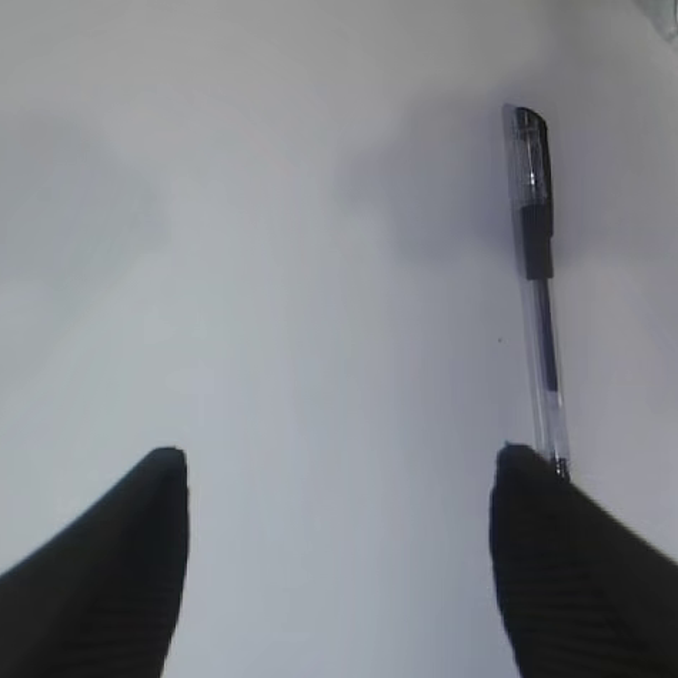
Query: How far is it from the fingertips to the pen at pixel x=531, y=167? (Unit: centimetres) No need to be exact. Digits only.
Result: 20
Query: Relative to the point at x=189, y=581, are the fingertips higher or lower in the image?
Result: higher
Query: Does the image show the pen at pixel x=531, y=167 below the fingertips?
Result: no
